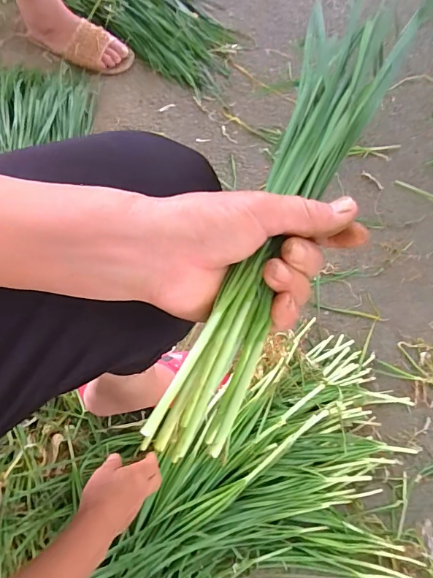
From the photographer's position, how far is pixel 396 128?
0.903 meters

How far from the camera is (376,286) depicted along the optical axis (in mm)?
784

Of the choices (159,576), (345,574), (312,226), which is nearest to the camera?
(312,226)

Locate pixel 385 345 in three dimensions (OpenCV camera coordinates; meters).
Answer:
(0.309, 0.103, 0.749)

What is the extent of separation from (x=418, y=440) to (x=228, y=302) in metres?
0.647

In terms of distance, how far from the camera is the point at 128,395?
56.3 centimetres

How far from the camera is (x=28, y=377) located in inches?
10.57

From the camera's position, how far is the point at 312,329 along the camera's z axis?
0.748m

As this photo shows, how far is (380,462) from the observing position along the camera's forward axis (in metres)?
0.676

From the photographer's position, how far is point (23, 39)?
3.132 ft

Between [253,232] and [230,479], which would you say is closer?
[253,232]

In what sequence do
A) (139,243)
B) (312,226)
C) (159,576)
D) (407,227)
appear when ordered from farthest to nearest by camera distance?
1. (407,227)
2. (159,576)
3. (312,226)
4. (139,243)

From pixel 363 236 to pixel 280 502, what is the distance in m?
0.511

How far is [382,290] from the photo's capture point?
783mm

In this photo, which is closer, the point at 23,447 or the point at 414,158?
the point at 23,447

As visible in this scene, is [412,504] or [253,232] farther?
[412,504]

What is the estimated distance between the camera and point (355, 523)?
0.650 m

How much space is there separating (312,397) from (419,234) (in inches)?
16.62

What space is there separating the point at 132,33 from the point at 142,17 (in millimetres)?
54

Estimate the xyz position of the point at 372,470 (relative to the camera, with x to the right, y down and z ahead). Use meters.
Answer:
(0.255, 0.298, 0.669)

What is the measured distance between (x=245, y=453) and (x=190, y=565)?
6.48 inches

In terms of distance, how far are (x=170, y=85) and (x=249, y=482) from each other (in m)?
0.829

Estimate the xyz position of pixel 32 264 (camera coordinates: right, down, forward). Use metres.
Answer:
(-0.092, -0.012, 0.204)
